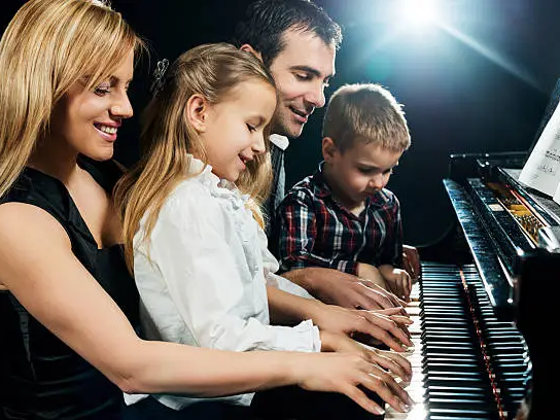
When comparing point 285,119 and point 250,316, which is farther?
point 285,119

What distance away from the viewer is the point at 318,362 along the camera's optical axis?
1416mm

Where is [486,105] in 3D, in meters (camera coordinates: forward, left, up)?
(3.47, -0.98, 0.50)

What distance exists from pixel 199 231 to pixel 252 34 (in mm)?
1472

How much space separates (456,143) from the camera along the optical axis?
3525mm

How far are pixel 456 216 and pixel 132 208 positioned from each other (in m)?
1.07

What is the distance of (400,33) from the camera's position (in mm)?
3451

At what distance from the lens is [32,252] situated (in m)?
1.44

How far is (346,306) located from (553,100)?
92cm

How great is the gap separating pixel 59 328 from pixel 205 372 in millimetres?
310

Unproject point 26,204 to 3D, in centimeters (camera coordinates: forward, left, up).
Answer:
(150, 52, 1)

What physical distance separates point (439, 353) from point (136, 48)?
3.29 feet

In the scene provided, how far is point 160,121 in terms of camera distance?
1.85 metres

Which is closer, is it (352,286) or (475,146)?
(352,286)

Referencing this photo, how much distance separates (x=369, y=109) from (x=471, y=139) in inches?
38.9

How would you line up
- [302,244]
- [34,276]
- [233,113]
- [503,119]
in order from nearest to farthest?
[34,276]
[233,113]
[302,244]
[503,119]

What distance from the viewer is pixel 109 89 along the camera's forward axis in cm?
167

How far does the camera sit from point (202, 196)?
162 centimetres

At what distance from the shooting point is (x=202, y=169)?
5.72ft

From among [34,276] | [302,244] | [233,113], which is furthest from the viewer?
[302,244]

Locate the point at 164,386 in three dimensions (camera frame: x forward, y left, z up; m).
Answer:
(1.44, 0.23, -0.35)

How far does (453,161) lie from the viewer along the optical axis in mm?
2570
